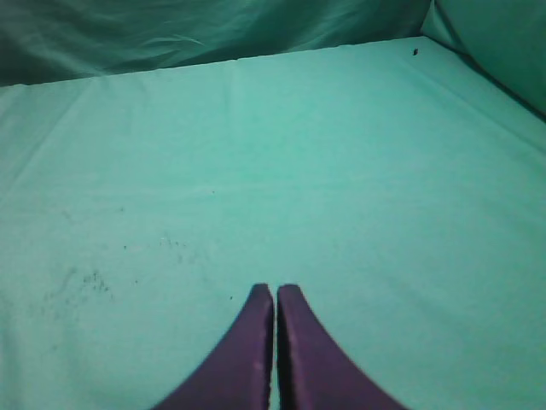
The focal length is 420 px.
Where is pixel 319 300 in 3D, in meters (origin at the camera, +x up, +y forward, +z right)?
(-0.072, 0.272, 0.029)

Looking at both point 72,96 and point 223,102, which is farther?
point 72,96

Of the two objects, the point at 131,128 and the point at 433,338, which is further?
the point at 131,128

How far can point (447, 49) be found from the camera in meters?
0.587

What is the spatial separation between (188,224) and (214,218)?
0.073 ft

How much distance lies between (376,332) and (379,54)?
1.503 feet

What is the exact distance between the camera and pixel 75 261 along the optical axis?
12.83 inches

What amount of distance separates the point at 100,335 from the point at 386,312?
0.181 metres

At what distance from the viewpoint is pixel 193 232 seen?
33.7 centimetres

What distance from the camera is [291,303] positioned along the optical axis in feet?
0.329

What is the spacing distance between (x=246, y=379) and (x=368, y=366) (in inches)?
7.31

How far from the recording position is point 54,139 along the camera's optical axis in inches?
19.74

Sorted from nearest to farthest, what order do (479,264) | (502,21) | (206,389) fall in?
(206,389) → (479,264) → (502,21)

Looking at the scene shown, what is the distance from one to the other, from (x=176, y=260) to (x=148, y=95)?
1.104 feet

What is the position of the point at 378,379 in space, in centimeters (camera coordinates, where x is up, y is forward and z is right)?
(-10.3, 22.8, 5.6)

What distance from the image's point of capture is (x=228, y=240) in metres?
0.326

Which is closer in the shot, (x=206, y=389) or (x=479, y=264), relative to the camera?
(x=206, y=389)

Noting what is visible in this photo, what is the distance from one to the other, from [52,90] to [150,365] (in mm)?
534

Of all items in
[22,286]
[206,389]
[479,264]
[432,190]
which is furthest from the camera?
[432,190]

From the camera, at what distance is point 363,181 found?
369 millimetres

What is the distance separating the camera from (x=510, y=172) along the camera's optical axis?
0.355 metres

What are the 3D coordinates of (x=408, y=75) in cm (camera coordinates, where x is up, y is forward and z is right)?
(14.5, 53.4, 16.9)

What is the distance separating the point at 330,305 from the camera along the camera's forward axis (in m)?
0.268
